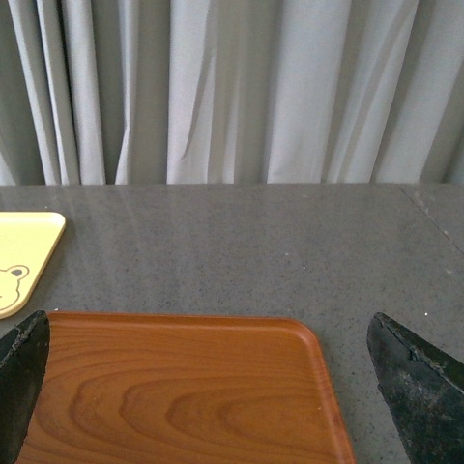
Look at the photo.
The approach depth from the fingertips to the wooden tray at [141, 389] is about 0.16 metres.
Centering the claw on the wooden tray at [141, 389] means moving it 0.04 metres to the left and 0.23 metres down.
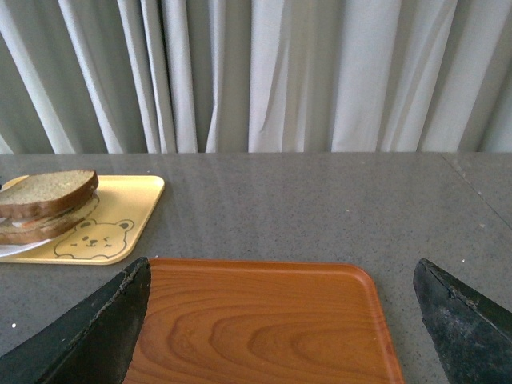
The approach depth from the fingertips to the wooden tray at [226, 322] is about 0.16 metres.
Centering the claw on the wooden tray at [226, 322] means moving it 0.04 metres to the left and 0.23 metres down.
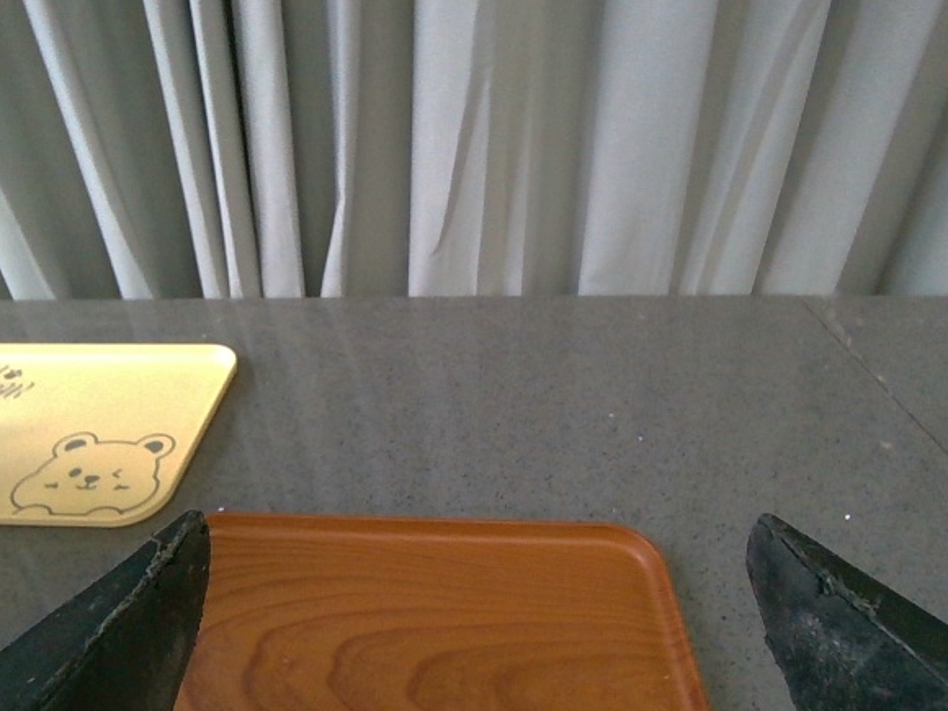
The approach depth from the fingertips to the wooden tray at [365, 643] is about 0.16 metres.
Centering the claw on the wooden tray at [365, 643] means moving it 0.04 metres to the left and 0.23 metres down.
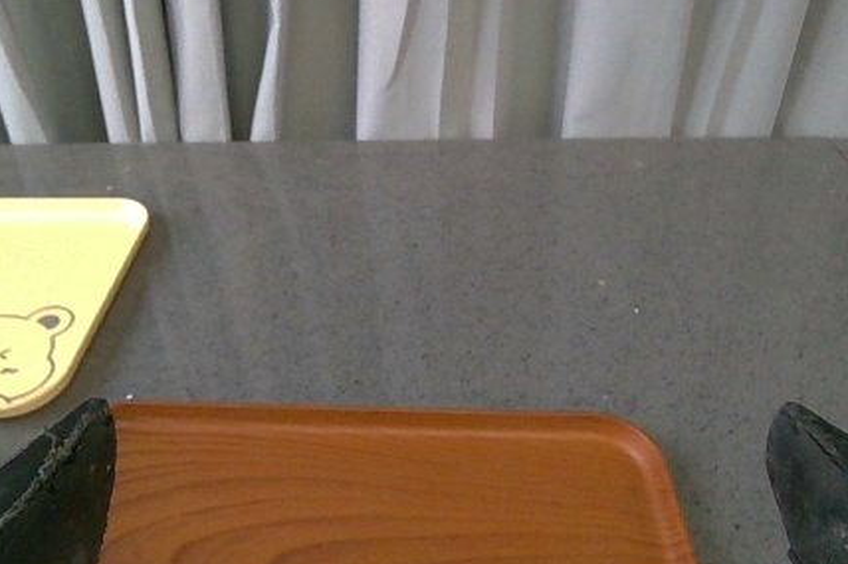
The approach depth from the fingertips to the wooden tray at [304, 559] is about 0.16 metres.
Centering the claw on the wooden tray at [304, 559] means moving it 0.04 metres to the left and 0.23 metres down.
